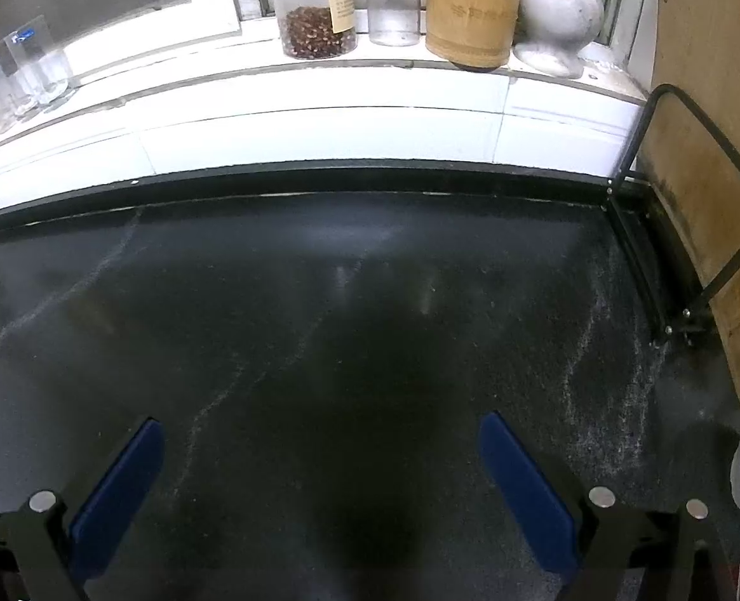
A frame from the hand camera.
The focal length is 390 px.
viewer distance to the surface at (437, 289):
40.9 centimetres
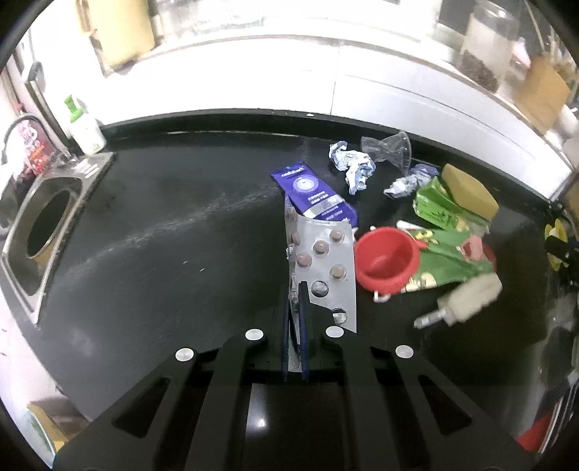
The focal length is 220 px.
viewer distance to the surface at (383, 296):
21.3 centimetres
